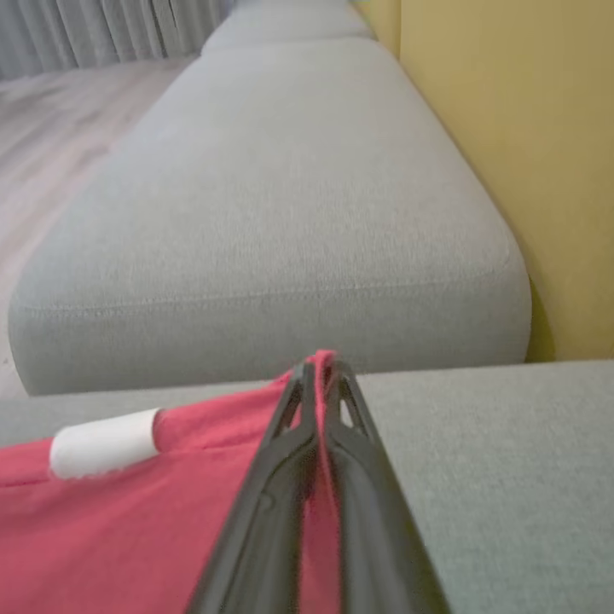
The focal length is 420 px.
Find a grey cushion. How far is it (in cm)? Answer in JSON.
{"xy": [283, 228], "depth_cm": 42.5}
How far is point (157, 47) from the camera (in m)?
2.85
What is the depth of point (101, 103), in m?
2.18
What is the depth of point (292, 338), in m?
0.40
